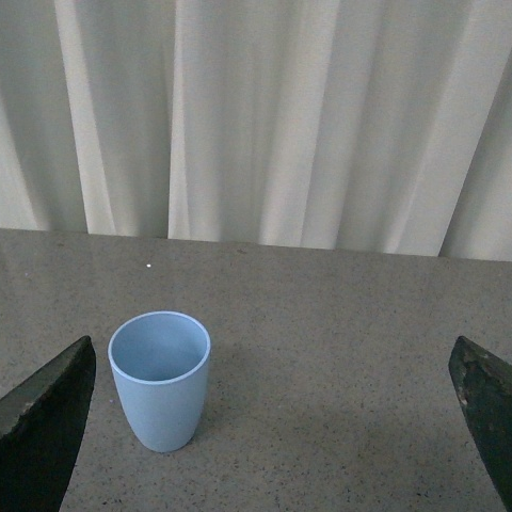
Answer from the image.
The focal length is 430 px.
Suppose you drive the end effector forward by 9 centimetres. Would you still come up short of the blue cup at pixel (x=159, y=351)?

yes

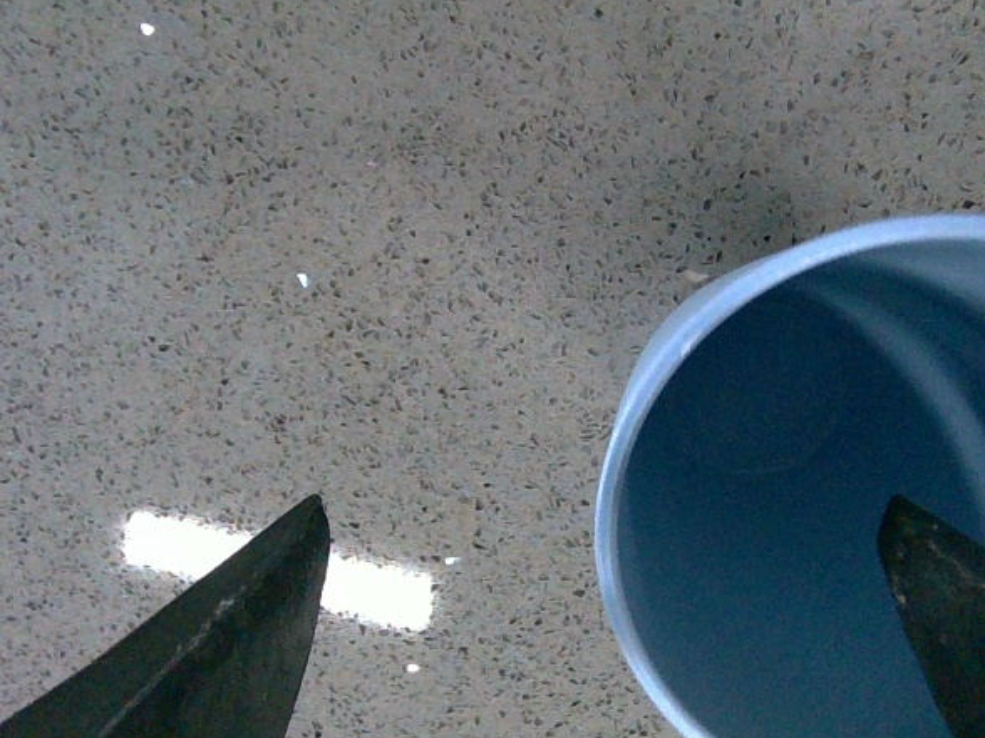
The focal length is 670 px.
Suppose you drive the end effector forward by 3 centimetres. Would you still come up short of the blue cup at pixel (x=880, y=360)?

yes

